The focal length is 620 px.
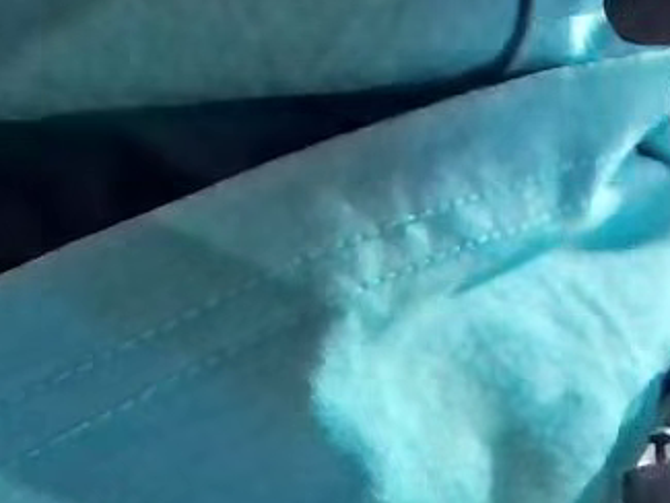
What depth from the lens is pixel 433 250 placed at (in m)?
0.090

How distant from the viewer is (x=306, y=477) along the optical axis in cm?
8.5

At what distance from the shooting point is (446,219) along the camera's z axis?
0.088 m

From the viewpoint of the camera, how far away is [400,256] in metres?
0.090

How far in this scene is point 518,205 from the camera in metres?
0.089
